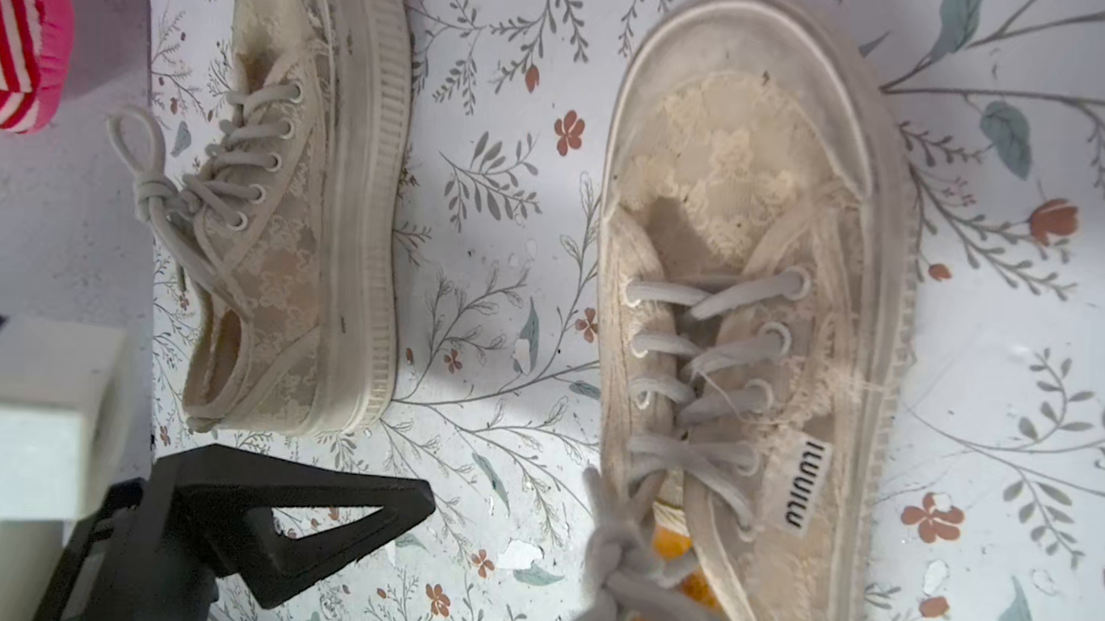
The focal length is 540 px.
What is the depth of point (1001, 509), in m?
0.17
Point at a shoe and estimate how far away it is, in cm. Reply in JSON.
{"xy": [757, 241], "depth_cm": 15.8}
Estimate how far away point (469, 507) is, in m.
0.30
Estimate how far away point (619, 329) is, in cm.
17.4
